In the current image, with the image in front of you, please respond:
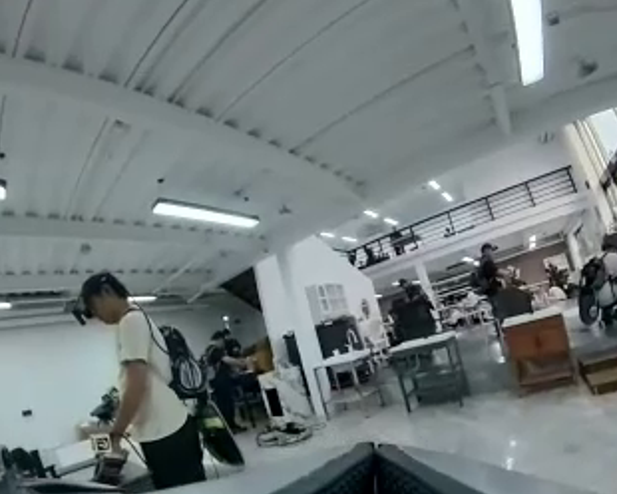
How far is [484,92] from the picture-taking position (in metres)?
2.472

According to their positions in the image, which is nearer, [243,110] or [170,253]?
[243,110]

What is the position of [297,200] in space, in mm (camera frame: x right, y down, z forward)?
(-150, -618, 4046)

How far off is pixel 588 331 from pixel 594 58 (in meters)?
3.136

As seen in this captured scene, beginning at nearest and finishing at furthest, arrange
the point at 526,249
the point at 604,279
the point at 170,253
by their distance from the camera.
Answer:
the point at 604,279
the point at 170,253
the point at 526,249

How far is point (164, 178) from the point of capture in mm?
2934

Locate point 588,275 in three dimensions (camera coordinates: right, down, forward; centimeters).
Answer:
(337.8, 22.8, 266.6)

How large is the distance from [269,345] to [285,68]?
13.543 feet

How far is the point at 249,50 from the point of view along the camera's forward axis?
6.113 feet

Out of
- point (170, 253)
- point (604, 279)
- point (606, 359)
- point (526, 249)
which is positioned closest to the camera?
point (606, 359)

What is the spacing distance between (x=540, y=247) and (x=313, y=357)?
17.249ft

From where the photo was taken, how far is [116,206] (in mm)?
3114

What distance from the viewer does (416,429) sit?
2.463 meters

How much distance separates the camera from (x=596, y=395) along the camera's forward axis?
1.574 meters

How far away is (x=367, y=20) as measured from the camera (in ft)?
5.727

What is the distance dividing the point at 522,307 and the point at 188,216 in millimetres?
3682

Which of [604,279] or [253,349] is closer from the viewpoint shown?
[604,279]

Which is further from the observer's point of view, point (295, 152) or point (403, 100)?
point (295, 152)

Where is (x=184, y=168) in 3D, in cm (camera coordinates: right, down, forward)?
(-118.8, -75.6, 288.2)

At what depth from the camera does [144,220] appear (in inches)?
140.31

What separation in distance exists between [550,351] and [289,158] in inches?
125.17

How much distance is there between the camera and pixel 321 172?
3378 millimetres

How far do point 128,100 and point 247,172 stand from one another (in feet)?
4.860
